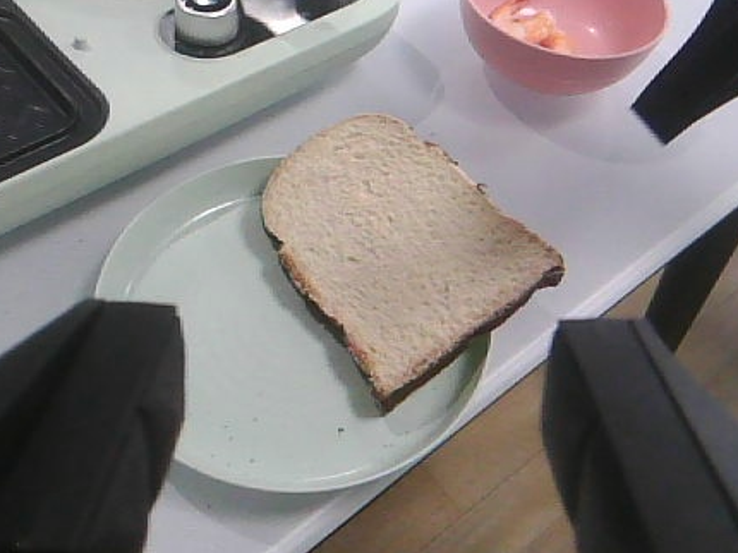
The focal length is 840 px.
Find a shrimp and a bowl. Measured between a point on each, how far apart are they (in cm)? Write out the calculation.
Shrimp: pixel (519, 18), depth ≈ 57.8 cm
Bowl: pixel (610, 9), depth ≈ 57.6 cm
Gap in the image plane ≈ 6.2 cm
Depth gap = 57.8 - 57.6 = 0.2 cm
Total distance = √(gap in the image plane² + depth gap²) = √(6.2² + 0.2²) = 6.2 cm
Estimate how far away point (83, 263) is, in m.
0.422
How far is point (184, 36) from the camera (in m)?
0.452
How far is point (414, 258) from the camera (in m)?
0.418
